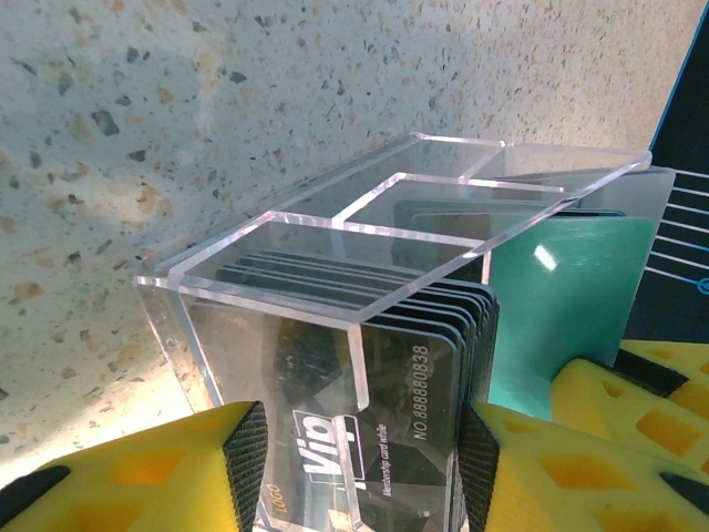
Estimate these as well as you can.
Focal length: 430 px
depth from camera for the surface at (689,275)
[A] 46.6 cm
[B] 22.2 cm
[C] 97.8 cm
[D] 10.6 cm
Answer: [A] 46.6 cm
So is the surface at (686,387) further from the camera than 5 cm, would you say?
[A] No
[B] Yes
Answer: [B] Yes
At what distance from the camera does the surface at (234,497) appear?
[A] 7.2 cm
[B] 3.7 cm
Answer: [A] 7.2 cm
The surface at (686,387) from the surface at (234,497), distance?
[A] 25.2 cm
[B] 16.5 cm
[C] 10.8 cm
[D] 7.1 cm
Answer: [C] 10.8 cm
